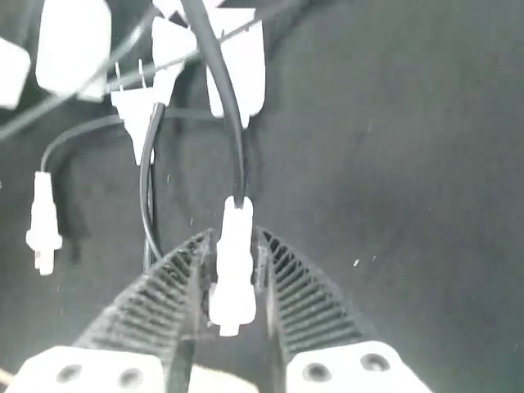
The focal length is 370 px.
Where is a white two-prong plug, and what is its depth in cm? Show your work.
Location: (232, 274)
Endpoints: (216, 266), (253, 266)
Size in pixels = 253 − 216 = 37 px
Real size ≈ 1.2 cm
Distance from the camera = focal length × real size / size in pixels = 370 × 1.2 / 37 = 12.0 cm
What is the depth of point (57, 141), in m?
0.211
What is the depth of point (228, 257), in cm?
12.1
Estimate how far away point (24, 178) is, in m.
0.212
